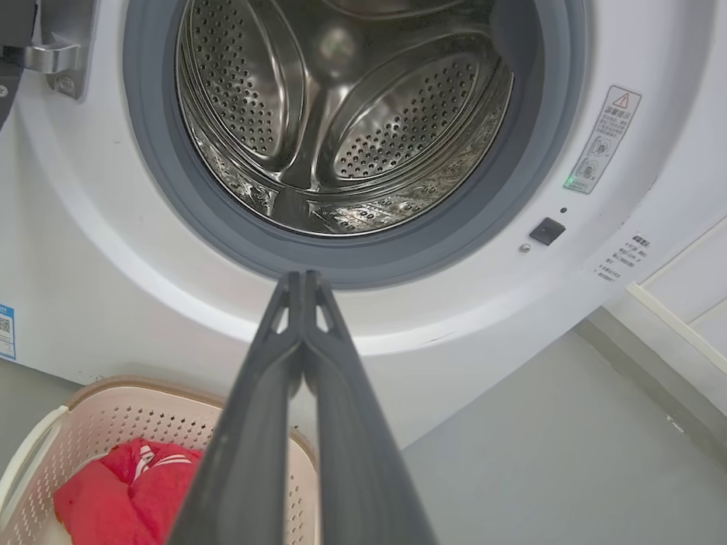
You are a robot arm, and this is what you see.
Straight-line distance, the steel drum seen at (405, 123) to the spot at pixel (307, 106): 18.4 centimeters.
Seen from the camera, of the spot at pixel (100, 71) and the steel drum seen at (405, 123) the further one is the steel drum seen at (405, 123).
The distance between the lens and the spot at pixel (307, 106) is 68.1 centimeters.
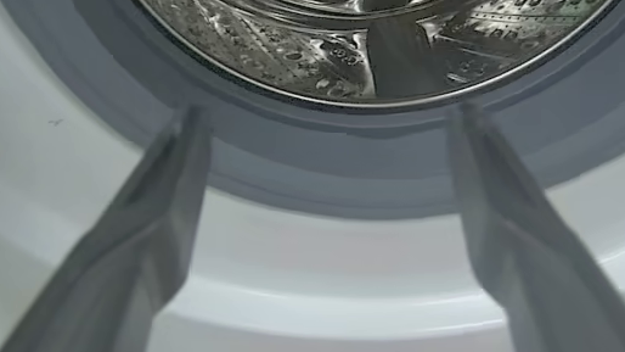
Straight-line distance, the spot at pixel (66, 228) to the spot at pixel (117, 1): 12.5 centimeters.
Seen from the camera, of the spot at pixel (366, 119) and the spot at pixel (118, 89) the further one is the spot at pixel (366, 119).
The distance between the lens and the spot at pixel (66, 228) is 33.5 centimeters.
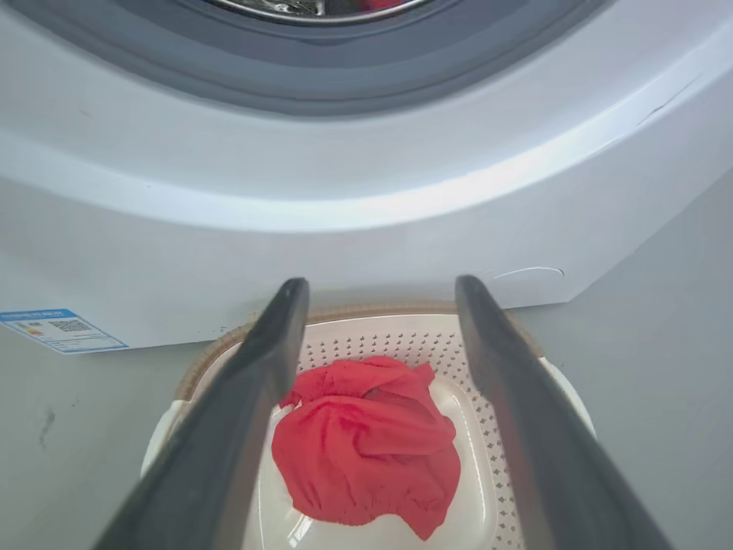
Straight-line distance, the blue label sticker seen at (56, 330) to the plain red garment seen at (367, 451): 33.3 centimeters.
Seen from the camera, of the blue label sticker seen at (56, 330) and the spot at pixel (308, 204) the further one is the blue label sticker seen at (56, 330).
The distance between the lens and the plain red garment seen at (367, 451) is 34.2 centimeters.
